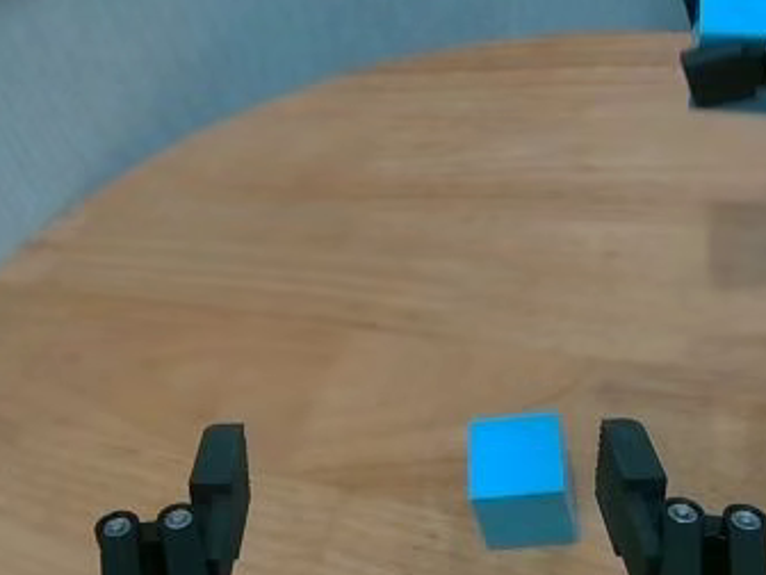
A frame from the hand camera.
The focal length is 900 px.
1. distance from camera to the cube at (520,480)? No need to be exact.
Roughly 28 centimetres.
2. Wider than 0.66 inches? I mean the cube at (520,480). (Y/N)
Y
